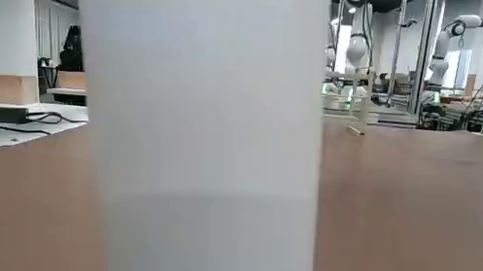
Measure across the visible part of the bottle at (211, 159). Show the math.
Physical span ≈ 5.6 cm
Edge pixels: (95, 159), (319, 159)
Span in pixels = 319 - 95 = 224 px
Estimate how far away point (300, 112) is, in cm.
8.7
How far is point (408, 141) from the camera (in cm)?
97.3
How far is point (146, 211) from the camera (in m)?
0.086
